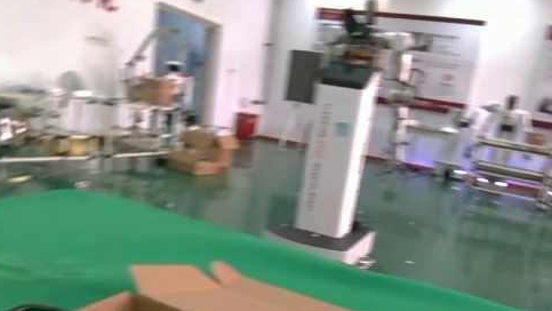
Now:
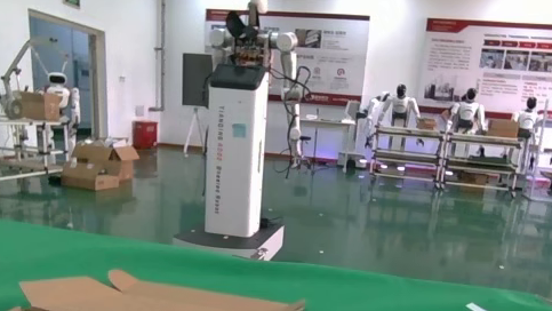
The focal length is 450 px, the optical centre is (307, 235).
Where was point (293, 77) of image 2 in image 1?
[403, 79]
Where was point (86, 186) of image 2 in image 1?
[187, 170]
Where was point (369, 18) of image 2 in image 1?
[486, 24]
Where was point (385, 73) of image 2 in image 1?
[496, 82]
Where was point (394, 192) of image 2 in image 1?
[490, 208]
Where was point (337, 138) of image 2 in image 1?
[435, 146]
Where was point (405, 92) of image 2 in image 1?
[516, 103]
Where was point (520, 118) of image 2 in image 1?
out of view
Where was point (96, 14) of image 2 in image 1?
[216, 8]
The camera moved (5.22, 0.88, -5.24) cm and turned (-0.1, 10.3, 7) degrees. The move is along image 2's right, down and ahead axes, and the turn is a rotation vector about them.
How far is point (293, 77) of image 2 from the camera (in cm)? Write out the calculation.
Match in image 1: (403, 79)
Lens distortion: small
Corrected for the turn = (403, 79) rotated by (0.1, -10.3, -7) degrees = (302, 75)
Disparity in x = 302 - 293 = 9 px, too small to triangulate
Estimated depth ≈ 268.1 cm
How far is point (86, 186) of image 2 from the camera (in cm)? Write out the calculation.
Match in image 1: (187, 170)
Lens distortion: small
Corrected for the turn = (187, 170) rotated by (0.1, -10.3, -7) degrees = (87, 186)
Disparity in x = 87 - 86 = 1 px, too small to triangulate
Estimated depth ≈ 475.0 cm
